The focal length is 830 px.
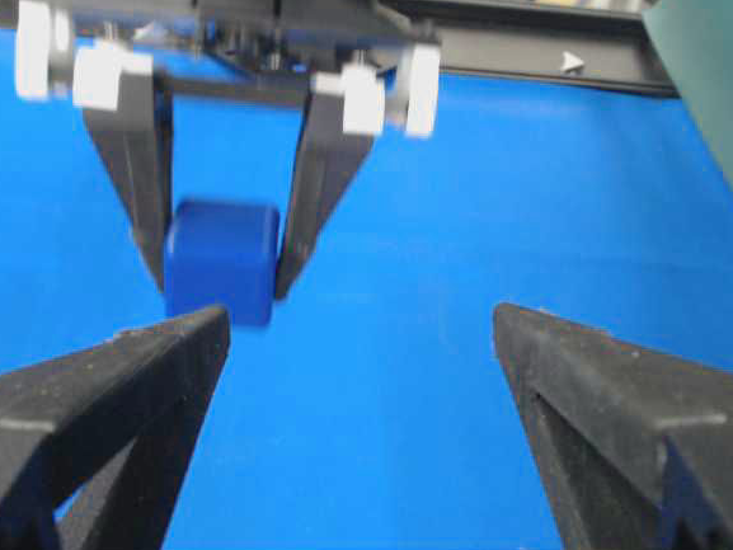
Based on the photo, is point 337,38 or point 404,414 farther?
point 404,414

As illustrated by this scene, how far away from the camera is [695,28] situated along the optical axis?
795 millimetres

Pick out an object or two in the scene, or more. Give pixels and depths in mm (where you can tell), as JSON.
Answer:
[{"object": "block", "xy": [222, 258]}, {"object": "black rail", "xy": [530, 57], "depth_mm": 819}]

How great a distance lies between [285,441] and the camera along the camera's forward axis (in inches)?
17.57

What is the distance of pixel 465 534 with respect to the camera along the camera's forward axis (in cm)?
41.7

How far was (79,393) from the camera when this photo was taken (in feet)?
0.329

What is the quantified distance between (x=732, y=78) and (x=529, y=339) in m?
0.677

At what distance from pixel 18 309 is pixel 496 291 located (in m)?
0.304

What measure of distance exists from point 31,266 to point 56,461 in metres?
0.468

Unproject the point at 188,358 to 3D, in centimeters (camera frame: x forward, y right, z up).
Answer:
(13.3, -2.9, -1.3)

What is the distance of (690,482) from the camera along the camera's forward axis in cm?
7.9

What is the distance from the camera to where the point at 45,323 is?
487 millimetres

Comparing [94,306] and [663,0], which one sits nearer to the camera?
[94,306]

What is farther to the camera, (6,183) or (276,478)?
(6,183)

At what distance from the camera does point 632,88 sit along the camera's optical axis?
783mm

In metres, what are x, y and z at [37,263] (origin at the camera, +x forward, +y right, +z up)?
(0.525, -0.209, 0.007)

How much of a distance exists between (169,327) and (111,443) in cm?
3.3

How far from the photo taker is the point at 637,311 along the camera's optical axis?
0.563m
